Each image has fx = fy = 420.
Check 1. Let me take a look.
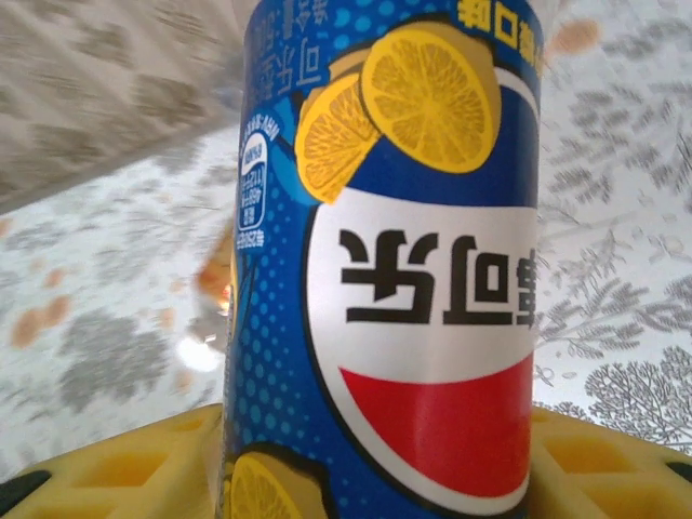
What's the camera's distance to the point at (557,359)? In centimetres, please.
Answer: 23.1 cm.
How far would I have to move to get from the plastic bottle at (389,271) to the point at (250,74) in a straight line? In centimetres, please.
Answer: 4.1 cm.
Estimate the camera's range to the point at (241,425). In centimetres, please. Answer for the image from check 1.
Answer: 6.4 cm.
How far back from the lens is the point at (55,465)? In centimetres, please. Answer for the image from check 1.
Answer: 6.4 cm.
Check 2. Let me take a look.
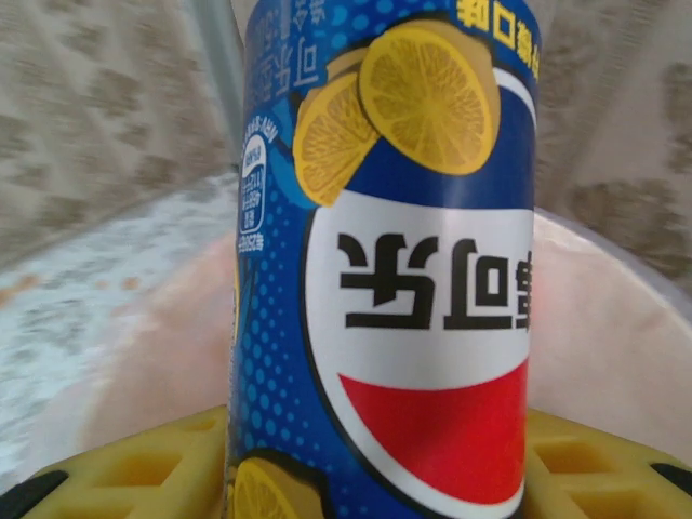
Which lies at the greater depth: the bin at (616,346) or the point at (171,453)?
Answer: The bin at (616,346).
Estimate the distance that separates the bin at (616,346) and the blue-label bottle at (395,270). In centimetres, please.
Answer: 21.1 cm.
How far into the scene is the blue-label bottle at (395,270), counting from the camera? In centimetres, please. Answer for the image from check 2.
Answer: 5.6 cm.
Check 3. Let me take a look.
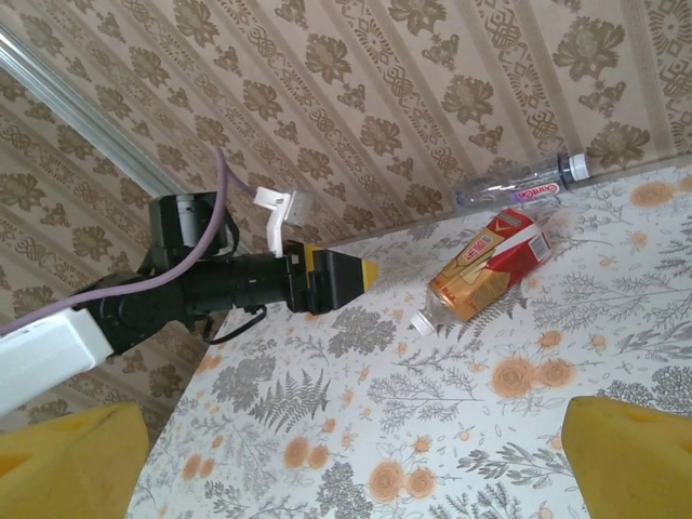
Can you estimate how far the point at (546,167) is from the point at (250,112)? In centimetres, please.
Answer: 45.5 cm.
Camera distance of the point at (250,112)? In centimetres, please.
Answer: 68.4 cm.
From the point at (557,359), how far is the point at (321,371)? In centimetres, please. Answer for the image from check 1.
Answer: 21.6 cm.
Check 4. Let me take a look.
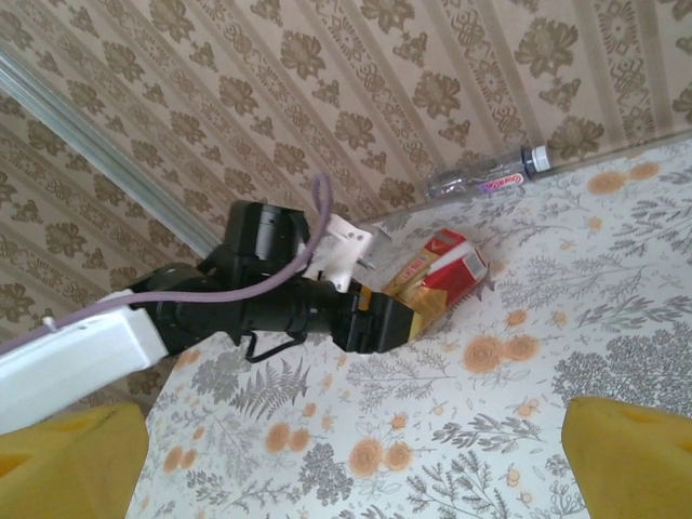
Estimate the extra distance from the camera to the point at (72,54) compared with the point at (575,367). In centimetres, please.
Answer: 29.3 cm.
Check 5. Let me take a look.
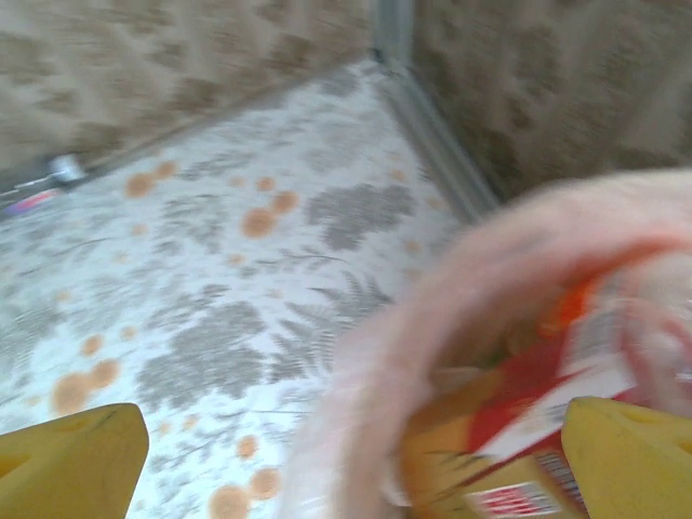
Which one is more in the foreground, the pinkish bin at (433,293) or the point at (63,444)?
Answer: The point at (63,444).
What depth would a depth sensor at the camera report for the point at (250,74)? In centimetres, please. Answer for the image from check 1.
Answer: 7.0 cm.
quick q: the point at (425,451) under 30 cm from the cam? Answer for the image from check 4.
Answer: No.
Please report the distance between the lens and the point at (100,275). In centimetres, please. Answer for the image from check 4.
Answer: 81.4 cm.
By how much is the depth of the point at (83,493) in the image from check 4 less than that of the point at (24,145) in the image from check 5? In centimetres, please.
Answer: 45.2 cm.
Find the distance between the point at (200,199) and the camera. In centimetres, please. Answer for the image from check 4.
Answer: 90.4 cm.
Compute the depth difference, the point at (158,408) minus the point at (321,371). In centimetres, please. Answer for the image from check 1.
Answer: 26.5 cm.
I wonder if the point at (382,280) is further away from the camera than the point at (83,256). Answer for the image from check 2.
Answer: No.
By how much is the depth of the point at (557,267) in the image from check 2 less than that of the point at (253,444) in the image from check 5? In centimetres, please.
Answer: 19.8 cm.
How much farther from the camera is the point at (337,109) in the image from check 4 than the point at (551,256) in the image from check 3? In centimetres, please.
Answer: 13.2 cm.
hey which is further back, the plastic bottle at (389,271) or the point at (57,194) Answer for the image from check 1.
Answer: The point at (57,194).
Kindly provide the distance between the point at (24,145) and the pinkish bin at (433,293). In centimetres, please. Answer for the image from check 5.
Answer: 59.5 cm.
